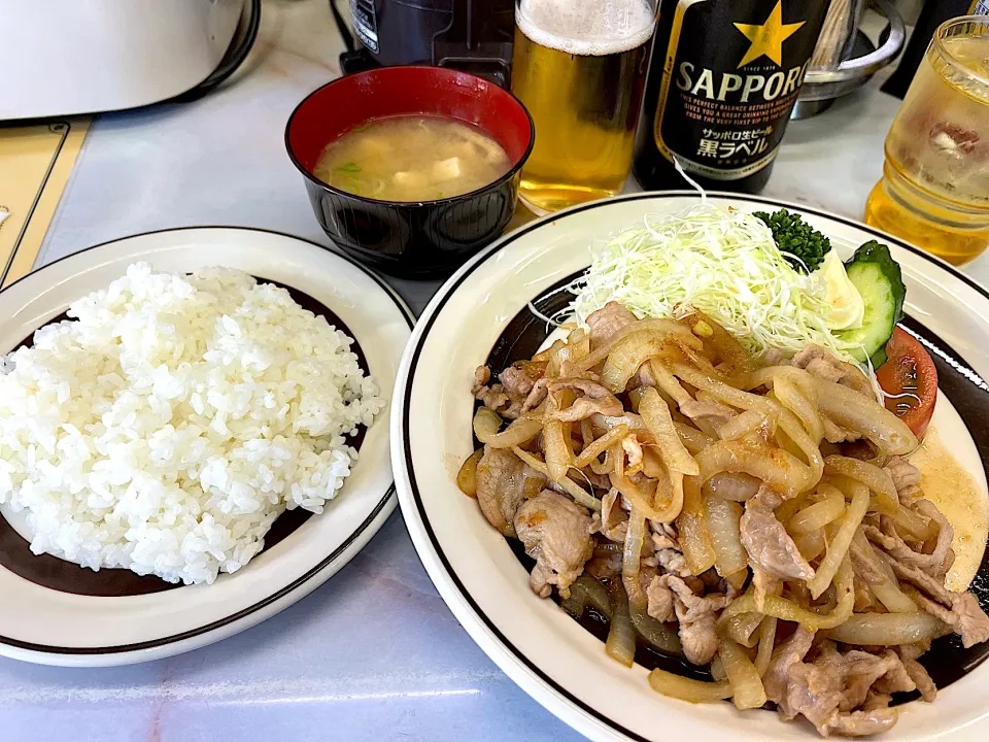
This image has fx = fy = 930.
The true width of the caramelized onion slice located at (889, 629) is 10 millimetres.
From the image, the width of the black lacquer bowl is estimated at 101 millimetres.
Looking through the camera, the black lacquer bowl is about 366 millimetres away.
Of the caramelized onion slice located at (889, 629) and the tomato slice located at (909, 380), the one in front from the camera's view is the caramelized onion slice.
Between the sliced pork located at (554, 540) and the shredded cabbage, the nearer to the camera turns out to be the sliced pork.
